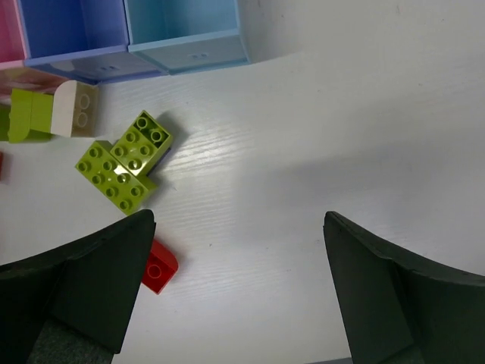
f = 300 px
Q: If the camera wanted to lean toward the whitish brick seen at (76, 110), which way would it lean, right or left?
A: left
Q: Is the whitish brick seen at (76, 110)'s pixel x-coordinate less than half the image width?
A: yes
